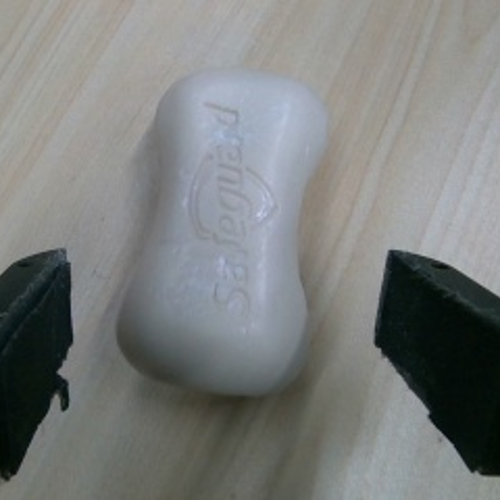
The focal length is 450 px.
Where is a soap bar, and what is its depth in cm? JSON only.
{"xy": [213, 311], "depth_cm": 11.0}
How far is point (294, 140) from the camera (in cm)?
12.3
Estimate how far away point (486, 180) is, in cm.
14.3
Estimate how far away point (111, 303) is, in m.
0.14
